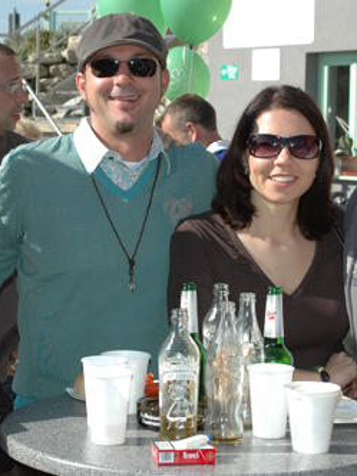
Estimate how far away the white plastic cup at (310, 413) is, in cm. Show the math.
Edge pixels: (313, 381), (313, 454)
Real size ≈ 18.7 cm
Apparent size = 454 - 381 = 73 px
Focal length ≈ 720 px
Depth = focal length * real size / apparent size = 720 * 18.7 / 73 = 184.4 cm
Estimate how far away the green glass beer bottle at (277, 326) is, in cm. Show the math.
Edge pixels: (272, 286), (279, 363)
Real size ≈ 22.1 cm
Apparent size = sqrt((279 - 272)^2 + (363 - 286)^2) = 77 px
Depth = focal length * real size / apparent size = 720 * 22.1 / 77 = 206.6 cm
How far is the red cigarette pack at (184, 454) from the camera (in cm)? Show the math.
Edge pixels: (151, 453), (216, 453)
Real size ≈ 15.9 cm
Apparent size = 216 - 151 = 65 px
Depth = focal length * real size / apparent size = 720 * 15.9 / 65 = 176.1 cm
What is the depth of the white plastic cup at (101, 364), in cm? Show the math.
Edge pixels: (84, 393), (127, 360)
Real size ≈ 14.9 cm
Apparent size = sqrt((127 - 84)^2 + (393 - 360)^2) = 54 px
Depth = focal length * real size / apparent size = 720 * 14.9 / 54 = 198.7 cm
